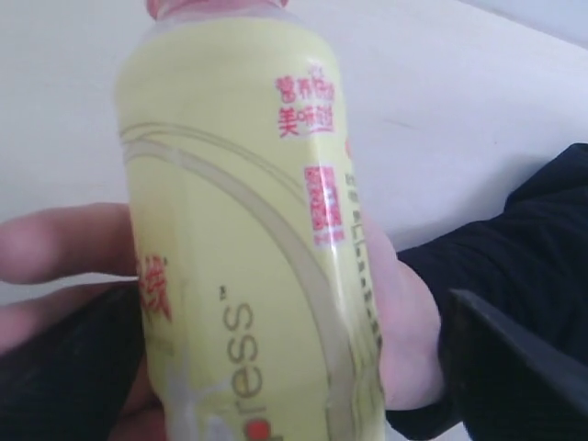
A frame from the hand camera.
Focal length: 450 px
depth of the point at [71, 369]	8.5 cm
yellow red-capped bottle position in the image	[249, 230]
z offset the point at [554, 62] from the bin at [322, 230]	no bin in view
